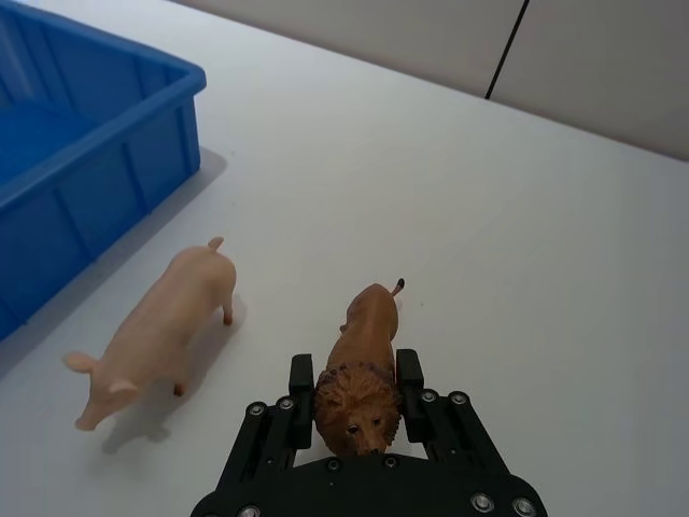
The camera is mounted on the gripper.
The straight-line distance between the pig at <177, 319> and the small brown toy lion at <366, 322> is 7.9 cm.
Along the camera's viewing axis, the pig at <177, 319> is 17.8 cm out.
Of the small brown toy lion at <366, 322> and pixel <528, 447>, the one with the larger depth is pixel <528, 447>.
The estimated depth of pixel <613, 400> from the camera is 22.8 cm.
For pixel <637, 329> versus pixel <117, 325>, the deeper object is pixel <637, 329>.
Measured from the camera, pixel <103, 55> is 27.9 cm away.
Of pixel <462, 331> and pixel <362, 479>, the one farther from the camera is pixel <462, 331>.
